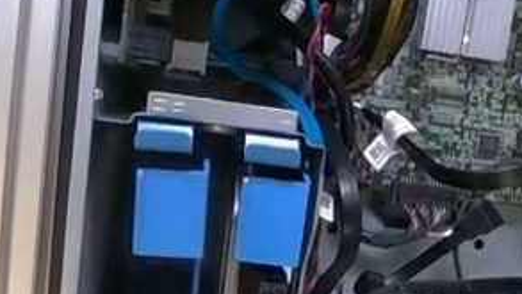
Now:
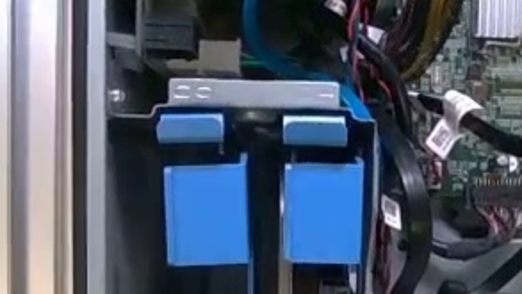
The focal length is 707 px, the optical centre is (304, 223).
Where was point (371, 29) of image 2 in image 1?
[327, 39]
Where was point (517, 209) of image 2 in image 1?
[436, 208]
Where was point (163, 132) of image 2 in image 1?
[140, 140]
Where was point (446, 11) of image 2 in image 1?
[396, 34]
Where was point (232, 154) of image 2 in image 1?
[197, 161]
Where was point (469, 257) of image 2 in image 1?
[389, 246]
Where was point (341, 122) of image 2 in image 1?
[295, 146]
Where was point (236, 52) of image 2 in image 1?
[204, 53]
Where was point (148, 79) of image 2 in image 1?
[126, 80]
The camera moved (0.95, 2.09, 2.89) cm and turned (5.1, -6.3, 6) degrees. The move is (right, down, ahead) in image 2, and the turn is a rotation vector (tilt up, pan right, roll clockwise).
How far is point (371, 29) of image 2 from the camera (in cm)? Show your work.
In image 1: (327, 39)
Lens distortion: small
Corrected for the turn = (327, 39) rotated by (-5.1, 6.3, -6) degrees = (388, 98)
Disparity in y = 98 − 29 = 69 px
Pixels from centre = 98 − 223 = -125 px
Depth = (focal length × move down − pixels from centre × move ahead) / disparity = (707 × 2.09 − (-125) × 2.89) / 69 = (1477.63 − (-361.25)) / 69 = 1838.88 / 69 = 26.7 cm
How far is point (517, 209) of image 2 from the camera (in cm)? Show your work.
In image 1: (436, 208)
Lens distortion: small
Corrected for the turn = (436, 208) rotated by (-5.1, 6.3, -6) degrees = (520, 253)
Disparity in y = 253 − 209 = 44 px
Pixels from centre = 253 − 223 = 30 px
Depth = (focal length × move down − pixels from centre × move ahead) / disparity = (707 × 2.09 − 30 × 2.89) / 44 = (1477.63 − 86.7) / 44 = 1390.93 / 44 = 31.6 cm
